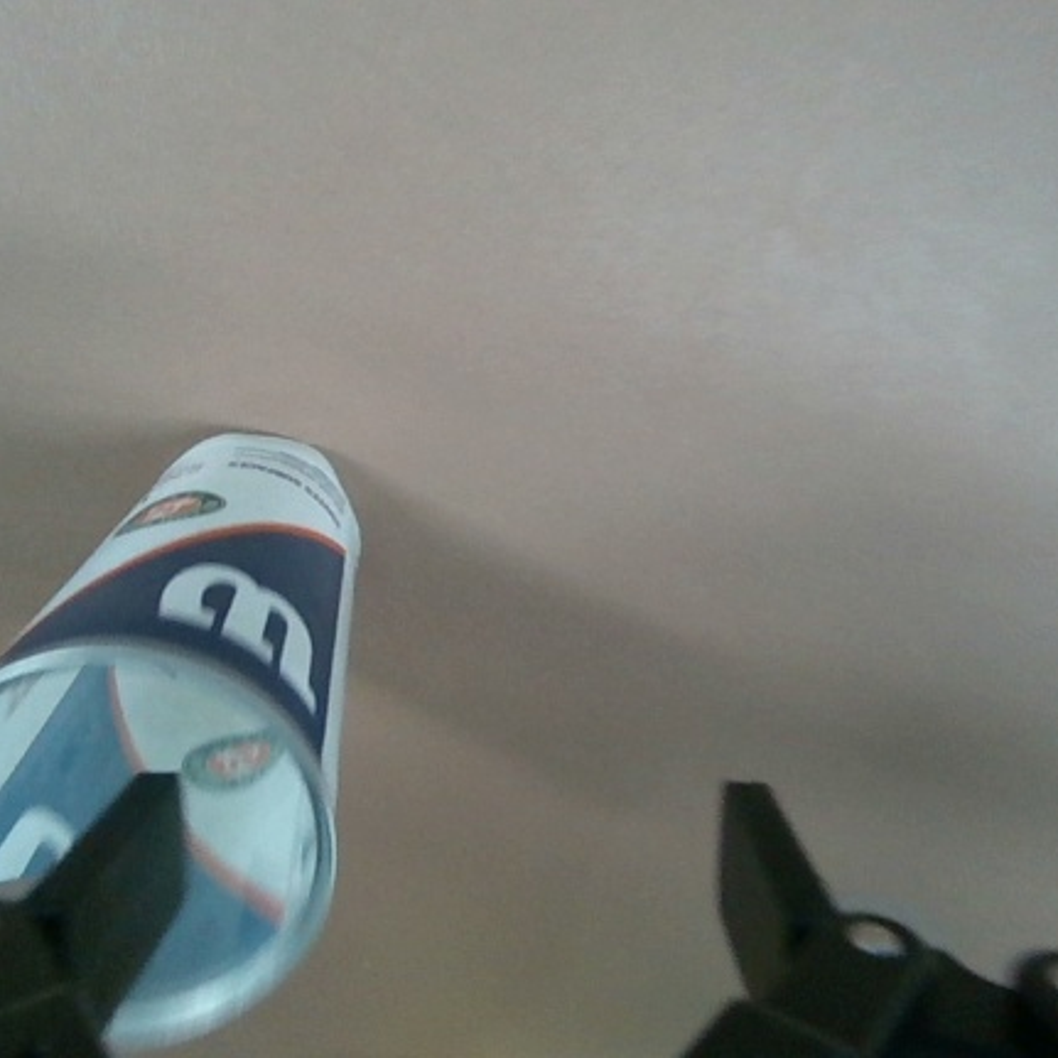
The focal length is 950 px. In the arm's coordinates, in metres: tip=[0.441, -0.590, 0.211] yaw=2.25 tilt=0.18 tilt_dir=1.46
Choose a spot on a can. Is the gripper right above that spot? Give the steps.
Can: pixel (187, 654)
Spot straight below the gripper: (415, 524)
Error right in the image ≈ -0.044 m
Error up in the image ≈ 0.032 m (as if seen from straight overhead; perspective puts the point's pixel below the landing spot)
Image right, in the arm's axes = (cos(yaw), sin(yaw)) = (cos(2.25), sin(2.25)) = (-0.628, 0.778)
Image up, in the arm's axes = (-sin(yaw), cos(yaw)) = (-0.778, -0.628)
Move = error right × image right + error up × image up = -0.044 × (-0.628, 0.778) + 0.032 × (-0.778, -0.628) = (0.003, -0.054) m
Target = tip + move = (0.441, -0.590) + (0.003, -0.054) = (0.444, -0.644) m
Length of the move = √(0.003² + (-0.054)²) = 0.054 m
Lined up (within 0.02 m)? 0.054 ≥ 0.02, so no
